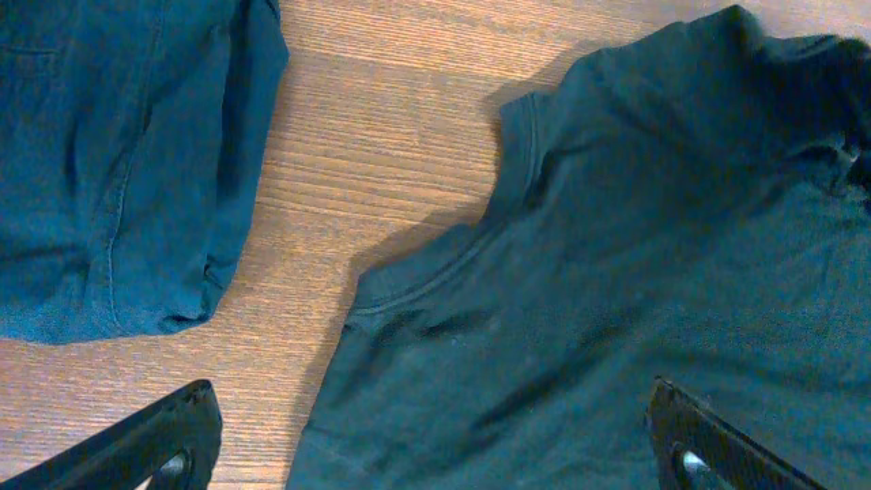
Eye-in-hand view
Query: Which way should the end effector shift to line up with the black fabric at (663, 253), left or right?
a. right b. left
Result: a
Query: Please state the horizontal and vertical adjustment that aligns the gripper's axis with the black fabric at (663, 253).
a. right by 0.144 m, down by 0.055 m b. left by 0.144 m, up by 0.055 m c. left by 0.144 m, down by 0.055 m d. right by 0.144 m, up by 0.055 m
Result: a
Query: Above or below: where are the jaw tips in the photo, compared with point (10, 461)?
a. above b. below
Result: a
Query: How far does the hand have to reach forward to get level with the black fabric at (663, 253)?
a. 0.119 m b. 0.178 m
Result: b
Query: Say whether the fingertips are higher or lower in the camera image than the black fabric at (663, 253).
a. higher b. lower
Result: b
